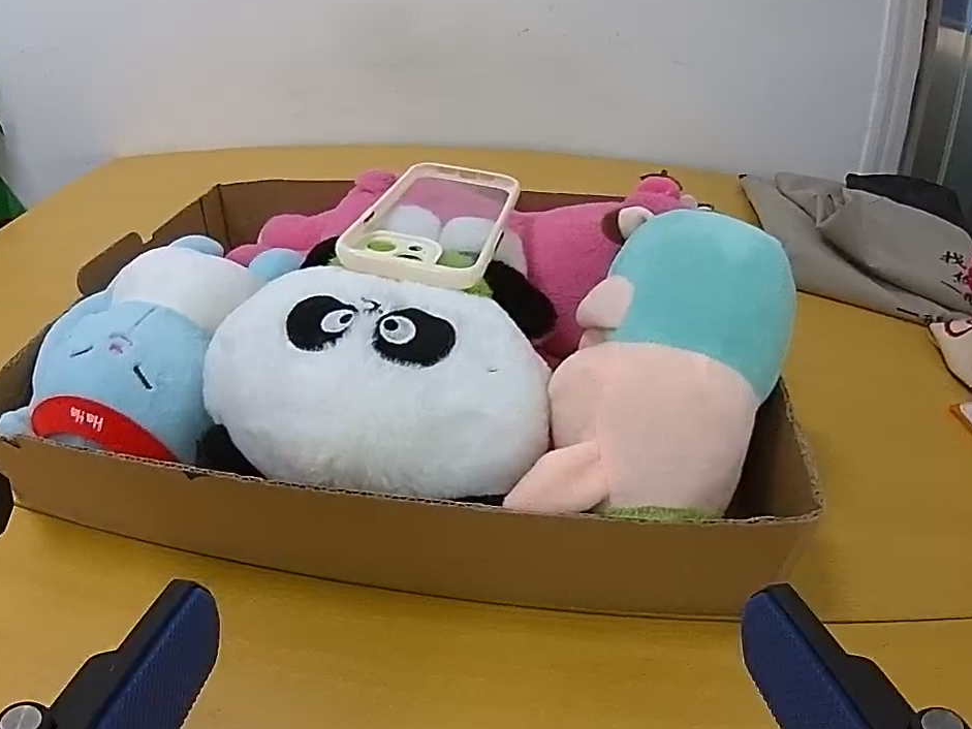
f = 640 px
(1) pos of the panda relative to cam, x right, y down, z forward, in mm
Solution: [-49, -8, 242]
(2) Give three numbers, x, y, z, in mm: the position of the pink plush bear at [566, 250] relative to the camera, with axes x right, y down, z forward.
Solution: [51, -91, 377]
